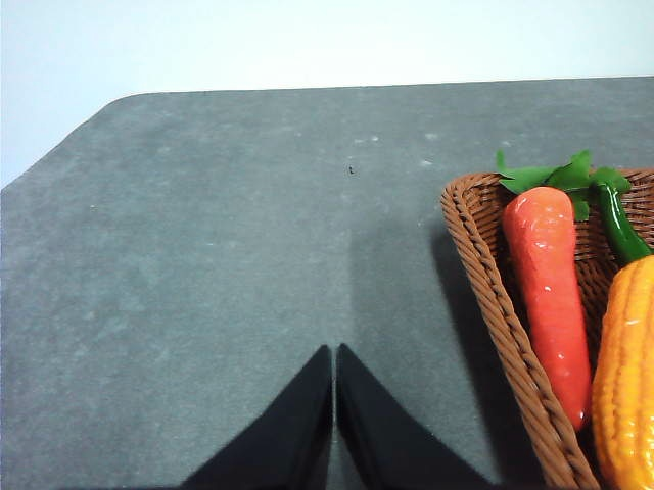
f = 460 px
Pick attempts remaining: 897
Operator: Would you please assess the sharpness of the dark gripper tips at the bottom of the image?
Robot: The gripper tips appear blurred and out of focus.
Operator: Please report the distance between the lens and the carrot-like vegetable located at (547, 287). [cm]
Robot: 25 centimetres
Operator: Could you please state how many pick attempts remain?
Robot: 897 pick attempts
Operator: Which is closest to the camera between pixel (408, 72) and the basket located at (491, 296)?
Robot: the basket located at (491, 296)
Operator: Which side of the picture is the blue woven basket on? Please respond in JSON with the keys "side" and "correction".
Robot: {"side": "right", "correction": "The woven basket is brown, not blue."}
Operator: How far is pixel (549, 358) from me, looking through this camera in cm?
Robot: 23 centimetres
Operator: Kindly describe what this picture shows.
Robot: The picture shows a largely empty grey tabletop with a brown woven basket of vegetables at the right edge, and dark gripper tips at the bottom.
